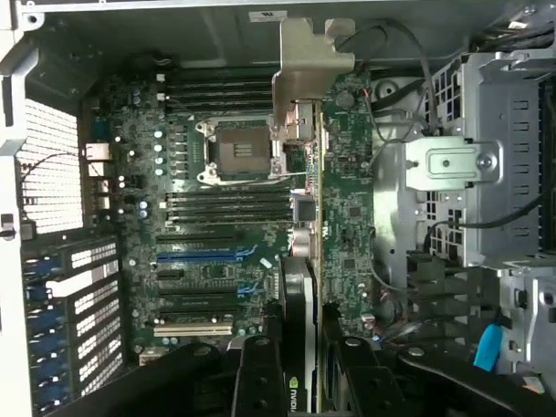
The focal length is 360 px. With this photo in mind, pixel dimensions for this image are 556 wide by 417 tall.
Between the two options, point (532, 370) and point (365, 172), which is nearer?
point (532, 370)

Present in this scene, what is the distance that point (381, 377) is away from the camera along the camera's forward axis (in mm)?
86

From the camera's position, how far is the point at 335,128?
0.398 m

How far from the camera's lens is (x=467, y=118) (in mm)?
321

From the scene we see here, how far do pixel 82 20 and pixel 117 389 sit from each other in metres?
0.286

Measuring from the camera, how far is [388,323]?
40.5cm

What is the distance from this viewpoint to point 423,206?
0.411 metres

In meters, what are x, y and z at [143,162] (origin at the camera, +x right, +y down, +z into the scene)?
(-0.149, -0.051, 0.400)

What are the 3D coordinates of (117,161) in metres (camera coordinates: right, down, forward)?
(-0.177, -0.051, 0.397)

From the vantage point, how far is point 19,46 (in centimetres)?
25.4

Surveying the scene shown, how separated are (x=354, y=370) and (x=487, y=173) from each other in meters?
0.293

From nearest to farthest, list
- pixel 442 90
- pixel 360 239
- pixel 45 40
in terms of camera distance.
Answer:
pixel 45 40 < pixel 442 90 < pixel 360 239

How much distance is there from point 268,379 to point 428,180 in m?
0.280

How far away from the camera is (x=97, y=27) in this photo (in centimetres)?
29.4

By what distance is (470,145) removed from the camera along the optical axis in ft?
1.046

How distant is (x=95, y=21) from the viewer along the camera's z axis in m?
0.277

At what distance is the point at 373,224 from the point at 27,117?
342 mm

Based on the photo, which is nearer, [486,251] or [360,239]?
[486,251]

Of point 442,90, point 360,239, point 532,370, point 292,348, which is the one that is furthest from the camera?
point 360,239

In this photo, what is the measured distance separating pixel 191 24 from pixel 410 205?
29.4 cm

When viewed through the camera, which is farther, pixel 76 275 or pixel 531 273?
pixel 76 275

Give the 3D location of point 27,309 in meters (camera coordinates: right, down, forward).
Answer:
(-0.184, 0.075, 0.264)

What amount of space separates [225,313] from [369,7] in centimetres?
32.9
